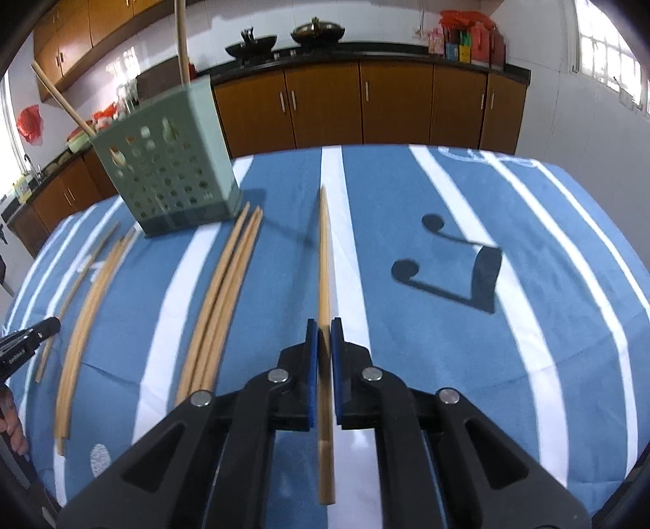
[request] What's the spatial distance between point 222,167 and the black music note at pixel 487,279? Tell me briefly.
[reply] Around 25.6 cm, point to point.
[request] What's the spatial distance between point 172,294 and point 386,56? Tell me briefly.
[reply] Around 137.9 cm, point to point.
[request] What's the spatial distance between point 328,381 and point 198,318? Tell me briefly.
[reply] Around 11.3 cm, point to point.
